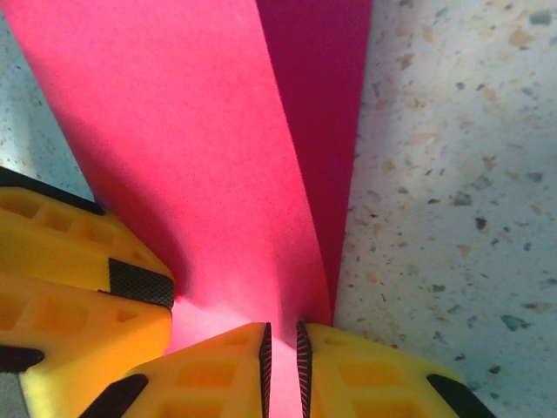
Measured from the camera, the farther of point (x=334, y=141) and point (x=70, y=50) is point (x=70, y=50).
Measured from the camera, the farther of point (x=314, y=288) and point (x=519, y=296) is point (x=314, y=288).
A straight line from point (x=70, y=50) to point (x=537, y=293) would be 14 cm long.
The distance from point (x=519, y=296) to point (x=422, y=49) is 5 cm.
Point (x=422, y=49) has a depth from the camera of 6 cm.
Point (x=520, y=151) lies at roughly 6 cm from the camera.
Taking depth into account, point (x=520, y=151) and point (x=334, y=141) are 3 cm apart.
Measured from the camera, point (x=537, y=293) is 6 cm away.
